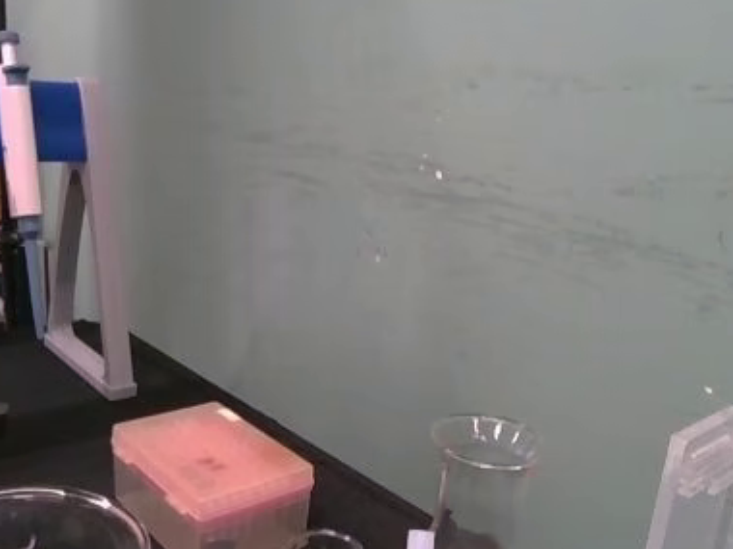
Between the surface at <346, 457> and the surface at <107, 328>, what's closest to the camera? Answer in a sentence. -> Looking at the surface at <346, 457> and the surface at <107, 328>, what sits nearer the lens is the surface at <107, 328>.
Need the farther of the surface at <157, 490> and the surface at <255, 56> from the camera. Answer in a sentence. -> As for the surface at <157, 490> and the surface at <255, 56>, the farther away is the surface at <255, 56>.
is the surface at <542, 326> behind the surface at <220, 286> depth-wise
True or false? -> False
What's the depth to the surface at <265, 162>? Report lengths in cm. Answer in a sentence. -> The camera sees the surface at <265, 162> at a depth of 107.5 cm.
